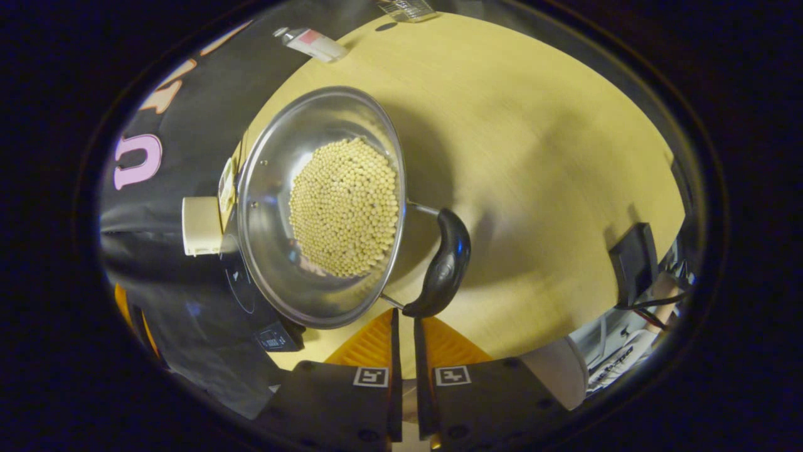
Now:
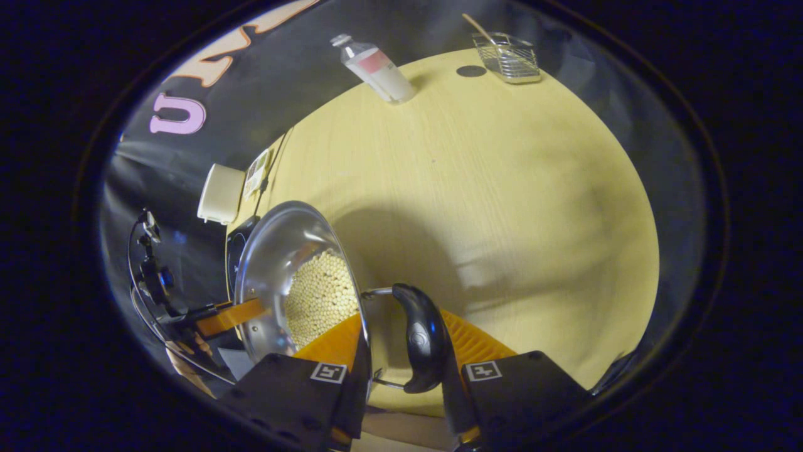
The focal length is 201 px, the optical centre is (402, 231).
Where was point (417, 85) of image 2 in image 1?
[349, 46]
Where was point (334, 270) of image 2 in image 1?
[333, 158]
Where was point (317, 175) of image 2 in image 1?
hidden
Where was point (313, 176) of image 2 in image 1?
hidden
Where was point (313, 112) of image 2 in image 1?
[263, 109]
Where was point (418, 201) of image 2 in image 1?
[392, 92]
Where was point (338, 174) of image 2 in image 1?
hidden
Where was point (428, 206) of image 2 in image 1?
[403, 90]
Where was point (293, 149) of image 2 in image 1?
[255, 142]
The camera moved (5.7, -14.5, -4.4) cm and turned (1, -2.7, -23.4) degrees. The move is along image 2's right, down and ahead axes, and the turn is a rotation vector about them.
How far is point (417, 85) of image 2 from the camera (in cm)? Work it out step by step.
In image 1: (349, 46)
Lens distortion: too large to triangulate
Depth ~ 29.9 cm
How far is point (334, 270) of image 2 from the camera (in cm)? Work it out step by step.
In image 1: (333, 158)
Lens distortion: too large to triangulate
Depth ~ 22.1 cm
